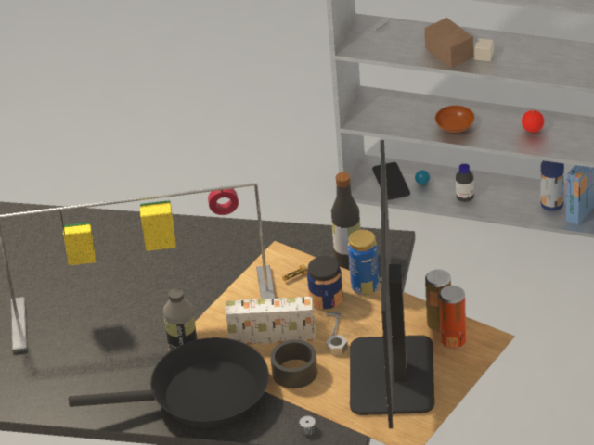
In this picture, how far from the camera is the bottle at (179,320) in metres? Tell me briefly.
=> Approximately 4.71 m.
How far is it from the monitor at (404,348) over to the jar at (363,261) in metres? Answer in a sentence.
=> They're about 0.28 m apart.
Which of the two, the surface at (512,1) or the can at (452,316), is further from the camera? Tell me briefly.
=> Farther: the surface at (512,1)
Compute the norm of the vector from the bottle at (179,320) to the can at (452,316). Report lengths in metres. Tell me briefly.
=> Looks like 0.56 m.
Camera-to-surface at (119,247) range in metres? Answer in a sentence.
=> It's about 5.05 m away.
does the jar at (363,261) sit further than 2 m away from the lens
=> Yes.
